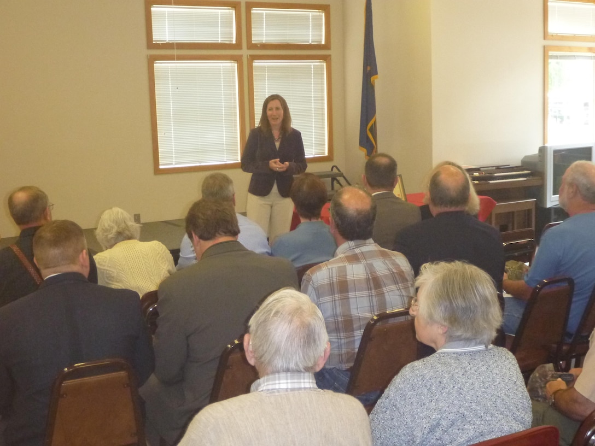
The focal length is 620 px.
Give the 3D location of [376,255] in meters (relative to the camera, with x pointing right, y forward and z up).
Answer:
(0.31, 2.41, -0.13)

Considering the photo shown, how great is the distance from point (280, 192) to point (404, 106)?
1900 mm

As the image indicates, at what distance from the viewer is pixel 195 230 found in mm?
2414

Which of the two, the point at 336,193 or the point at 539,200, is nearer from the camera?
the point at 336,193

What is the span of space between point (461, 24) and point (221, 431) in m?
5.67

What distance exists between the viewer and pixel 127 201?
6500 millimetres

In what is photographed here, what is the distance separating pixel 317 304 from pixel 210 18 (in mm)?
5034

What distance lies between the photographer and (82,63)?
6.11 meters

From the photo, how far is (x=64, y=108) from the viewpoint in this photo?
20.0ft

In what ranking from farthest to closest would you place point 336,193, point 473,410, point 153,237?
point 153,237
point 336,193
point 473,410

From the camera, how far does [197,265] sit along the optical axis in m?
2.23

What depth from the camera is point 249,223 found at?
342 centimetres

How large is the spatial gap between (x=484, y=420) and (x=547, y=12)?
20.2 ft

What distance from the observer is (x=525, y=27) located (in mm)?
6473

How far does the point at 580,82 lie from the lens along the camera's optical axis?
708 centimetres

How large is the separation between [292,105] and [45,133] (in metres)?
2.72

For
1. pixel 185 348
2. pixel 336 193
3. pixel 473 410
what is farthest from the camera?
pixel 336 193

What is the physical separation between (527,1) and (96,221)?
501 cm

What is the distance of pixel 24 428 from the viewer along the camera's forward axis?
2033mm

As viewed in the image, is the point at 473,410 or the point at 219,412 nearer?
the point at 219,412

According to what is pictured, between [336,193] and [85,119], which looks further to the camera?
[85,119]

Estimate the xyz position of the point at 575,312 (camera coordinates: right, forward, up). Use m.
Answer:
(1.29, 2.89, -0.42)

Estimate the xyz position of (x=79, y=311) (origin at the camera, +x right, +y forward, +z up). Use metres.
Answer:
(-0.72, 2.05, -0.29)
